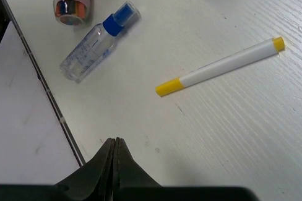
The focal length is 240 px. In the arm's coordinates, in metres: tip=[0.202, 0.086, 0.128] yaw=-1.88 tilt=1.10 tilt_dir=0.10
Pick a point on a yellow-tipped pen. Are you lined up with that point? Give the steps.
Yellow-tipped pen: at (221, 67)
Going straight down, the gripper lands at: (193, 141)
Error right in the image ≈ 0.031 m
Error up in the image ≈ 0.071 m
Image right, in the arm's axes = (cos(yaw), sin(yaw)) = (cos(-1.88), sin(-1.88)) = (-0.304, -0.953)
Image up, in the arm's axes = (-sin(yaw), cos(yaw)) = (0.953, -0.304)
Move = error right × image right + error up × image up = 0.031 × (-0.304, -0.953) + 0.071 × (0.953, -0.304) = (0.058, -0.051) m
New position = tip + move = (0.202, 0.086) + (0.058, -0.051) = (0.260, 0.035) m
Distance to move = √(0.058² + (-0.051)²) = 0.077 m
Lined up (within 0.02 m)? 0.077 ≥ 0.02, so no
